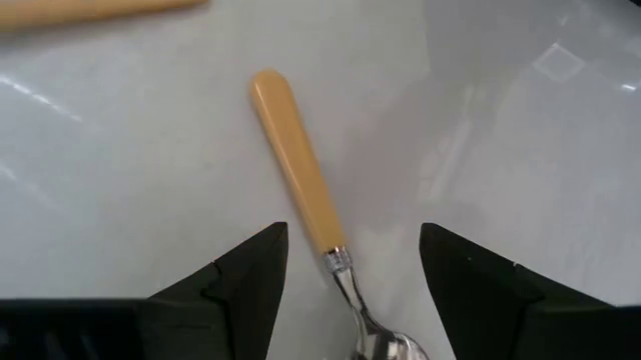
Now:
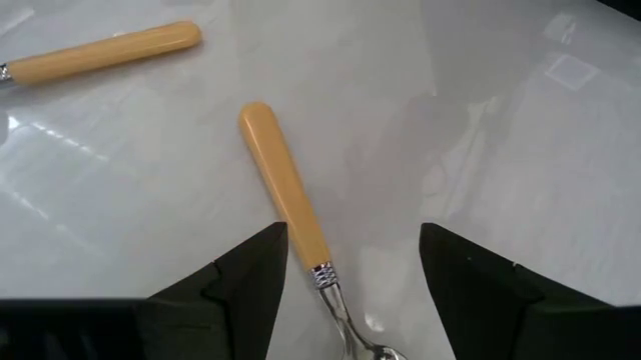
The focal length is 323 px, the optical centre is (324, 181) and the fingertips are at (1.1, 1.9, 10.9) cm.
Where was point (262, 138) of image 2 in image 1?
[276, 109]
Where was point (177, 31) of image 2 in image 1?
out of view
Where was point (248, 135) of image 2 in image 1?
[260, 106]
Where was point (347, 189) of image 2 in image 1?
[351, 167]
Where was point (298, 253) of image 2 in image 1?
[312, 235]
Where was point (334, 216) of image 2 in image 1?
[342, 192]
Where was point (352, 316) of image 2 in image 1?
[367, 304]
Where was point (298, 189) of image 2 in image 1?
[312, 166]
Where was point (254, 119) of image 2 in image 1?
[266, 89]
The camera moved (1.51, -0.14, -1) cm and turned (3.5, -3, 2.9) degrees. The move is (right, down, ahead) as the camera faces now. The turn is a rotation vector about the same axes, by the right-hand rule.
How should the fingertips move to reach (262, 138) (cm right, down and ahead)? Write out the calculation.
Same point in image 1: (276, 109)
Lens distortion: small
Without the rotation = (276, 109) rotated by (-3.5, 3, -2.9) degrees = (291, 132)
Parallax in x = 291 - 262 = 29 px
Pixels from centre = 291 - 324 = -33 px
Depth = (focal length × move right - pixels from centre × move ahead) / parallax = (323 × 1.51 - (-33) × (-1)) / 29 = (487.73 - 33) / 29 = 454.73 / 29 = 15.7 cm
Right of the camera = (x - centre x) × depth / focal length = (262 - 324) × 15.7 / 323 = -3.0 cm
Down from the camera = (y - centre y) × depth / focal length = (138 - 181) × 15.7 / 323 = -2.1 cm
Offset = (right, down, depth) - fingertips = (-3.0, -2.1, 15.7) - (1.1, 1.9, 10.9) = (-4.1, -4.0, 4.8) cm
Between the fingers? no
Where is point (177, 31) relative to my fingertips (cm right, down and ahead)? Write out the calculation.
Same point in image 1: out of view, so can't triangulate
Depth by eye ≈ 18.6 cm
Right of the camera = (x - centre x) × depth / focal length = (177 - 324) × 18.6 / 323 = -8.5 cm
Down from the camera = (y - centre y) × depth / focal length = (31 - 181) × 18.6 / 323 = -8.6 cm
Offset = (right, down, depth) - fingertips = (-8.5, -8.6, 18.6) - (1.1, 1.9, 10.9) = (-9.6, -10.5, 7.7) cm
Between the fingers? no
